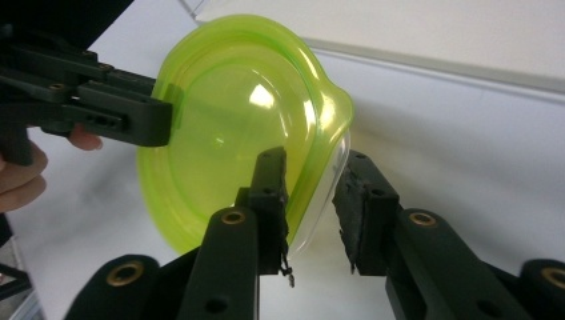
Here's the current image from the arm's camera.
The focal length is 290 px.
[request] depth of the spot at (532, 26)
a) 77 millimeters
b) 145 millimeters
[reply] b
[request] Roughly how far is the spot at (532, 26) from the spot at (408, 307) in the actual scene?
a) 255 millimeters
b) 162 millimeters
c) 65 millimeters
d) 102 millimeters
[reply] b
[request] which is nearer, the spot at (31, 276) or the spot at (408, 307)
a) the spot at (408, 307)
b) the spot at (31, 276)
[reply] a
[request] distance from camera to the spot at (253, 100)?
a) 62 millimeters
b) 249 millimeters
c) 125 millimeters
d) 498 millimeters
[reply] c
[request] depth of the spot at (384, 127)
a) 77 millimeters
b) 114 millimeters
c) 169 millimeters
d) 52 millimeters
[reply] c
